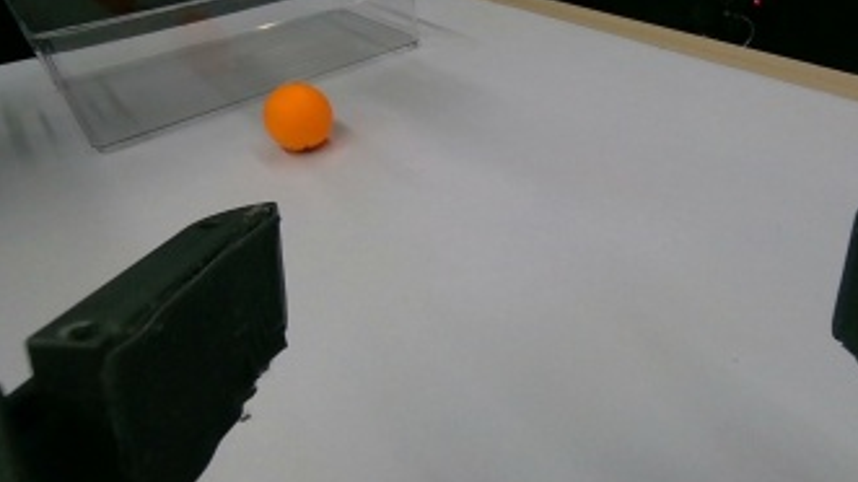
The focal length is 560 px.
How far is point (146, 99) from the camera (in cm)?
35.7
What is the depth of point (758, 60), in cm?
45.2
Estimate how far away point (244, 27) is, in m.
0.375
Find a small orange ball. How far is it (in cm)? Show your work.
Location: (299, 115)
Opposite edges: (273, 91), (322, 141)
Size in the image = √((322 − 273)² + (141 − 91)²) = 70 px
True size ≈ 4.0 cm
Distance from the camera = focal length × true size / size in the image = 560 × 4.0 / 70 = 32.0 cm
